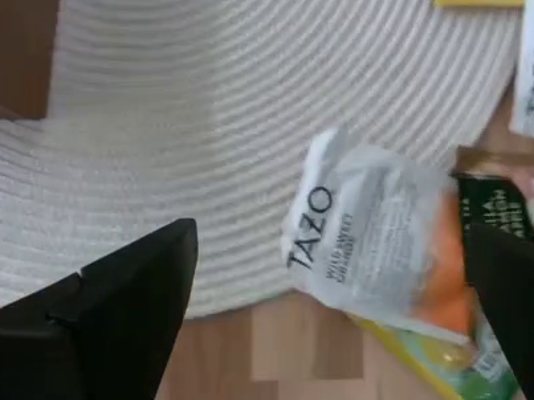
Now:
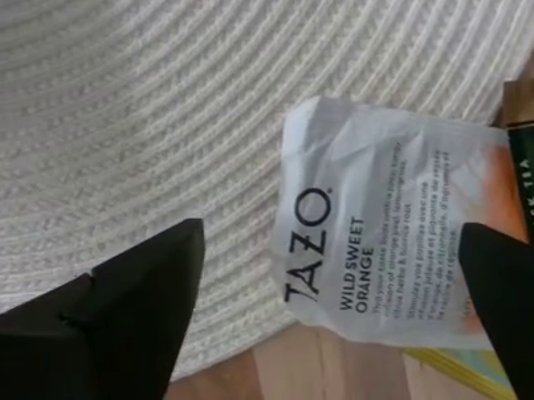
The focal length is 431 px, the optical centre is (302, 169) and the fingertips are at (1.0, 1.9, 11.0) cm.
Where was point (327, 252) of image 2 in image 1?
[324, 233]
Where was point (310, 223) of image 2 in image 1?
[317, 210]
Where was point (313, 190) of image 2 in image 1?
[322, 188]
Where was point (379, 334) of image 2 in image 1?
[350, 302]
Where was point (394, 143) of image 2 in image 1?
[381, 171]
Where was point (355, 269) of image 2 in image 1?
[341, 249]
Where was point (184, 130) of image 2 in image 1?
[241, 136]
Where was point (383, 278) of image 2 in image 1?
[359, 260]
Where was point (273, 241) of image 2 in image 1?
[287, 221]
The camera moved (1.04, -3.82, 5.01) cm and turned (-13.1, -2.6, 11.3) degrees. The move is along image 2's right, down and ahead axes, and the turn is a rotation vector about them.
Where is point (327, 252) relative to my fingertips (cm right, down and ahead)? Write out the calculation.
Match in image 1: (324, 233)
Lens distortion: small
With the camera's turn undone = (324, 233) rotated by (13.1, 2.6, -11.3) degrees = (346, 127)
Disparity in y = 127 − 252 = -125 px
Pixels from centre = 127 − 169 = -42 px
Depth = (focal length × move down − pixels from centre × move ahead) ÷ disparity = (431 × (-3.82) − (-42) × 5.01) ÷ (-125) = (-1646.42 − (-210.42)) ÷ (-125) = -1436 ÷ (-125) = 11.5 cm
Right of the camera = (x − centre x) × depth ÷ focal length = (327 − 302) × 11.5 ÷ 431 = 0.7 cm
Down from the camera = (y − centre y) × depth ÷ focal length = (252 − 169) × 11.5 ÷ 431 = 2.2 cm
From the fingertips = (right, down, depth) − fingertips = (0.7, 2.2, 11.5) − (1.0, 1.9, 11.0) = (-0.3, 0.3, 0.5) cm
Between the fingers? yes
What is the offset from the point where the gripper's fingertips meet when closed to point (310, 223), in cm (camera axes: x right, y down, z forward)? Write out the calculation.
Match in image 1: (317, 210)
Lens distortion: small
With the camera's turn undone = (317, 210) rotated by (13.1, 2.6, -11.3) degrees = (335, 106)
Disparity in y = 106 − 223 = -117 px
Pixels from centre = 106 − 169 = -63 px
Depth = (focal length × move down − pixels from centre × move ahead) ÷ disparity = (431 × (-3.82) − (-63) × 5.01) ÷ (-117) = (-1646.42 − (-315.63)) ÷ (-117) = -1330.79 ÷ (-117) = 11.4 cm
Right of the camera = (x − centre x) × depth ÷ focal length = (310 − 302) × 11.4 ÷ 431 = 0.2 cm
Down from the camera = (y − centre y) × depth ÷ focal length = (223 − 169) × 11.4 ÷ 431 = 1.4 cm
From the fingertips = (right, down, depth) − fingertips = (0.2, 1.4, 11.4) − (1.0, 1.9, 11.0) = (-0.8, -0.5, 0.4) cm
Between the fingers? maybe
